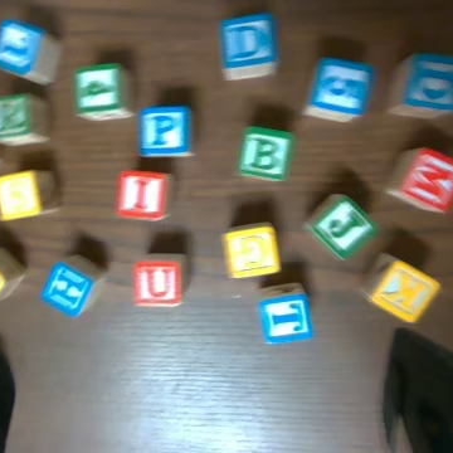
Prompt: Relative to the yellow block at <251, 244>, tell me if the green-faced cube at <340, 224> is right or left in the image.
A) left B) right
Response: B

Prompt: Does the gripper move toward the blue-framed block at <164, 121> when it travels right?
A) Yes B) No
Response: B

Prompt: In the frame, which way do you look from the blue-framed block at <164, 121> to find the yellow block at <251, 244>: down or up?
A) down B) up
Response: A

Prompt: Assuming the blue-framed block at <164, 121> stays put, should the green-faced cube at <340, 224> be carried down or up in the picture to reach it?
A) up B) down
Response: A

